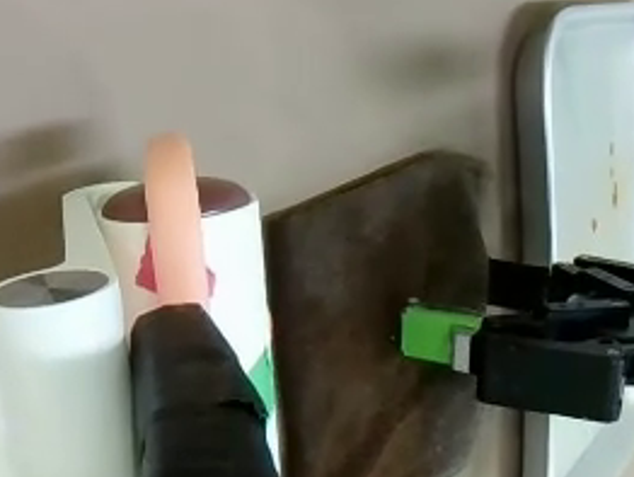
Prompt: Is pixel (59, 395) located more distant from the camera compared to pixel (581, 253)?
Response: No

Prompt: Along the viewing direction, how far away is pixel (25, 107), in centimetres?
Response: 23.5cm

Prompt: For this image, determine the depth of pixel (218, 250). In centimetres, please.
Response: 21.5cm

